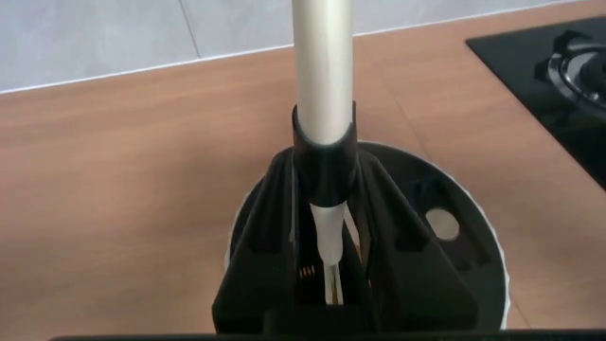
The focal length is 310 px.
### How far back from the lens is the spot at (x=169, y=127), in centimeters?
50.0 cm

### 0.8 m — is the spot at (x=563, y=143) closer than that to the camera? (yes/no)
Yes

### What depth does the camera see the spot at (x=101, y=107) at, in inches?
20.5 in

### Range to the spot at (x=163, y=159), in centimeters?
46.2 cm

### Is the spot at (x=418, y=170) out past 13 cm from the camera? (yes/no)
Yes

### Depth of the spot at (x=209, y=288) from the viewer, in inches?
14.1 in

